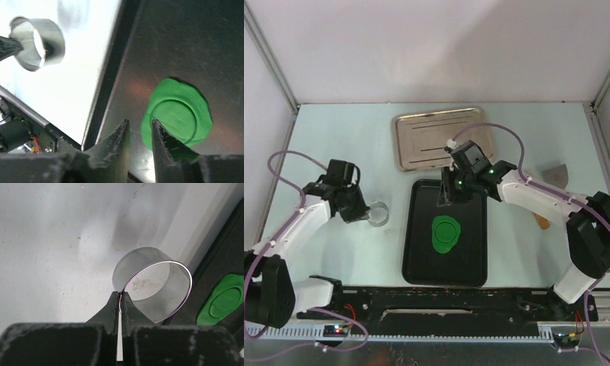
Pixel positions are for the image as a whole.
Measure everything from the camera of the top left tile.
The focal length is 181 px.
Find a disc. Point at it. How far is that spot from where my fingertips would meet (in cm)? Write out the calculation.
Where the fingertips would meet: at (140, 122), depth ≈ 14.9 cm
Disc: at (173, 117), depth ≈ 23.9 cm
Forward = object depth - fingertip depth = 23.9 - 14.9 = 9.0 cm
Right of the fingertips ≈ 4.4 cm
Down from the fingertips ≈ 0.4 cm
Total distance = sqrt(forward^2 + right^2 + down^2) = sqrt(9.0^2 + 4.4^2 + 0.4^2) = 10.0 cm
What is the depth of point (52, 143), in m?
0.404
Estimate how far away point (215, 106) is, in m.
0.214
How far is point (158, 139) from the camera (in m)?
0.105
